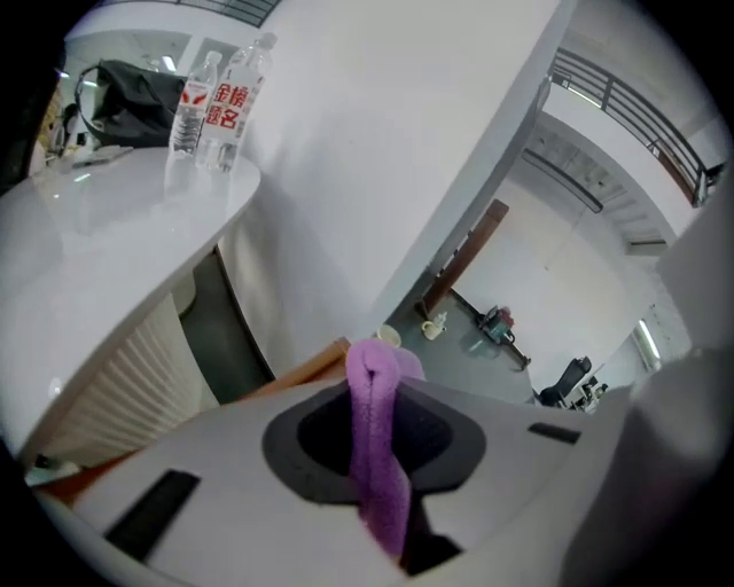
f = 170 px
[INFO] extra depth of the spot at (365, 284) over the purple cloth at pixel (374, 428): 14.8 cm
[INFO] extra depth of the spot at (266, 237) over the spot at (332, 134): 18.3 cm
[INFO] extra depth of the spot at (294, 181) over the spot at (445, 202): 13.5 cm
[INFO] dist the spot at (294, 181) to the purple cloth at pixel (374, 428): 40.0 cm
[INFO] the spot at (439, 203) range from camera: 15.8 cm
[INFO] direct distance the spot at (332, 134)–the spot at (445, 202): 22.4 cm
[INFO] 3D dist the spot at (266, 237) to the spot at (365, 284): 33.9 cm
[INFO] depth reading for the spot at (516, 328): 214.3 cm
